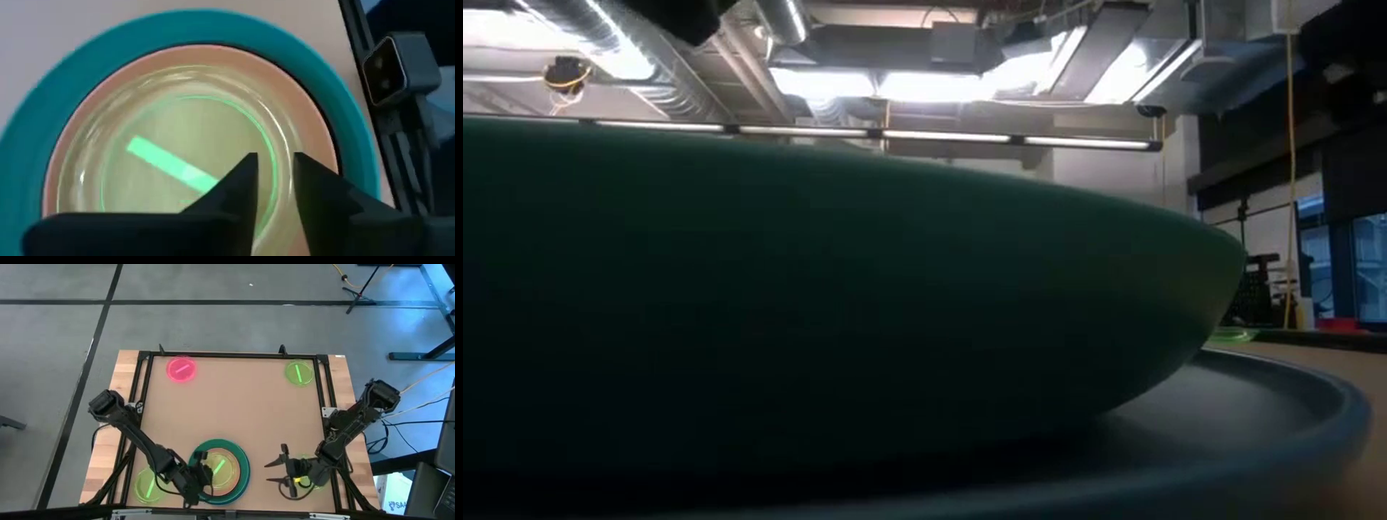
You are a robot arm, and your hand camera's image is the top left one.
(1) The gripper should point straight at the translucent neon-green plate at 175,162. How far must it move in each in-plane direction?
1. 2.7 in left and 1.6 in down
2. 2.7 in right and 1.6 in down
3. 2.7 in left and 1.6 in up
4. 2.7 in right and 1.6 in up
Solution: 1
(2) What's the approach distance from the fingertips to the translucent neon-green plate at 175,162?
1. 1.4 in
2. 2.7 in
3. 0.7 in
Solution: 2
